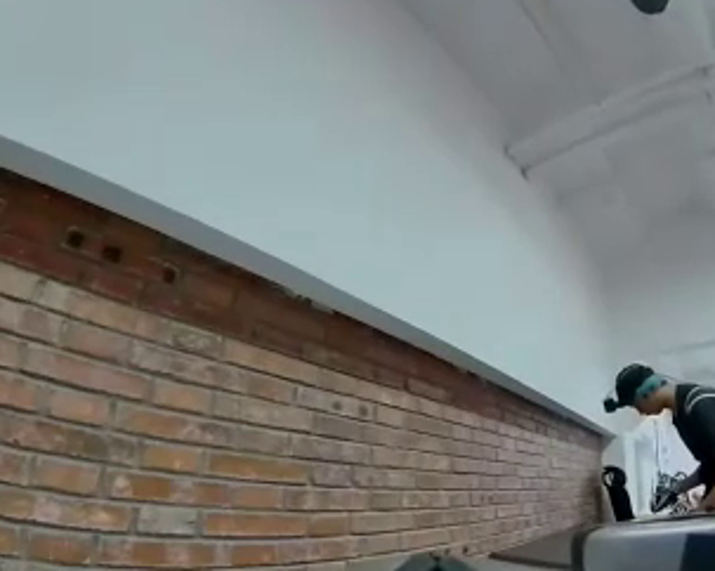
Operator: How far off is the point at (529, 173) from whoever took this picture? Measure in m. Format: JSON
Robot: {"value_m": 2.15}
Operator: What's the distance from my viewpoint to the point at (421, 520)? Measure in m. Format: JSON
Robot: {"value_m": 0.90}
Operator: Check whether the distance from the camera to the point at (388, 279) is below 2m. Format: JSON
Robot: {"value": true}
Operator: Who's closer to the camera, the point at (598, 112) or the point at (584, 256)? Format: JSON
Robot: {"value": "point at (598, 112)"}
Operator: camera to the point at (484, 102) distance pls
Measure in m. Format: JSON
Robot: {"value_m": 2.10}
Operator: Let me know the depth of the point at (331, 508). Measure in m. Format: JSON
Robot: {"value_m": 0.76}
